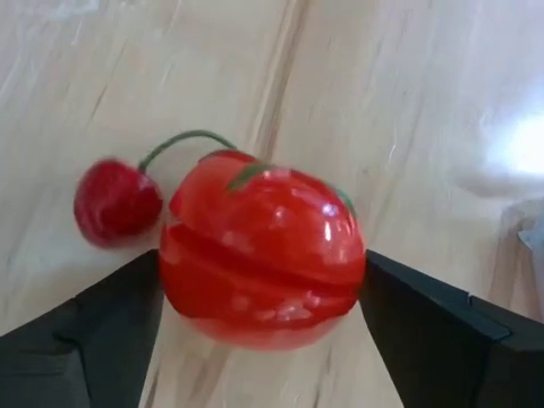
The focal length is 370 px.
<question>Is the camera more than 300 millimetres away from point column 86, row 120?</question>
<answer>No.</answer>
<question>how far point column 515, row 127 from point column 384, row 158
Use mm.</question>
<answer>70 millimetres.</answer>
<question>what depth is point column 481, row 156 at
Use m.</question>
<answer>0.17 metres.</answer>
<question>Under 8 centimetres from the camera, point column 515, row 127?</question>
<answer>No.</answer>
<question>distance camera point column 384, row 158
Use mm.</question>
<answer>152 millimetres.</answer>
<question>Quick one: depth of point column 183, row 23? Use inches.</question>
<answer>5 inches.</answer>
